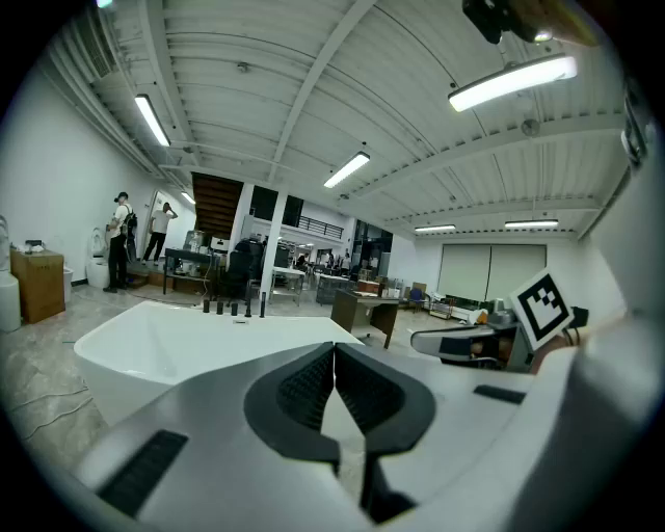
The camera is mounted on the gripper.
Tell me how far it is between the surface at (368, 242) and the surface at (328, 190). Measure in meters. -> 2.62 m
How far does the fittings located at (233, 307) lie from the point of view of this shot in meters? -> 1.01 m
i need the depth for the surface at (434, 249)
Measure in meters. -> 5.09 m
So how far away from us is the surface at (256, 152) in this picture in meters? -> 2.49 m
depth of the surface at (328, 190)
Measure in meters. -> 3.83 m
